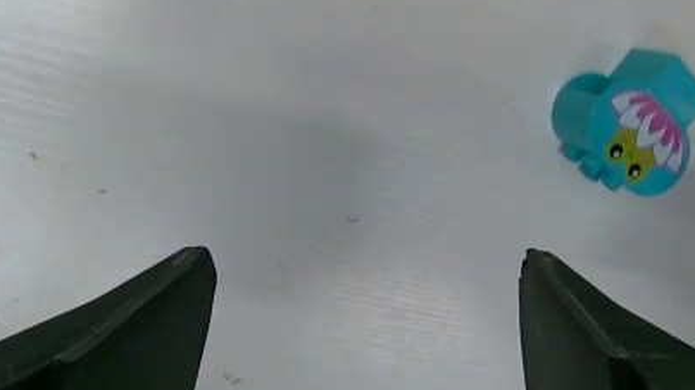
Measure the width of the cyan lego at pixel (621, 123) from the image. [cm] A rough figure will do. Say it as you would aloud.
six centimetres
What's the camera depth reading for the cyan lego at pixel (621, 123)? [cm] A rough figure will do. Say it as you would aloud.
thirty centimetres
